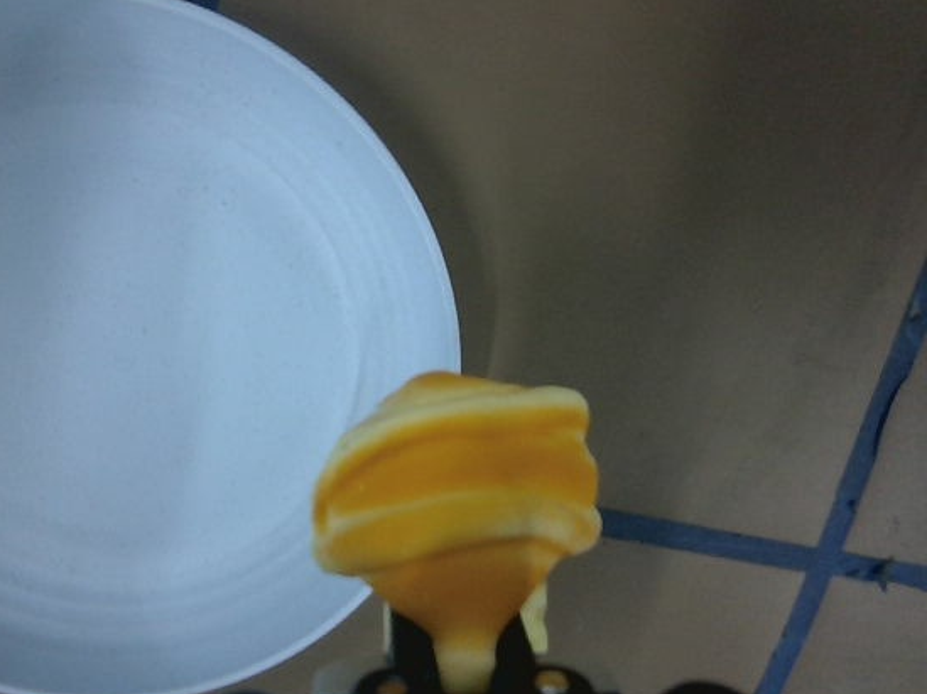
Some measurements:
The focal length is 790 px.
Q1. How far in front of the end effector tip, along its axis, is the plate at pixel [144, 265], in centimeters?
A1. The plate at pixel [144, 265] is 7.7 cm ahead.

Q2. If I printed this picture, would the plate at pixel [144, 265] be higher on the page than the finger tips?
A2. Yes.

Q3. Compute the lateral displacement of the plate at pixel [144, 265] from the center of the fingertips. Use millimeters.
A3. About 84 mm to the left.

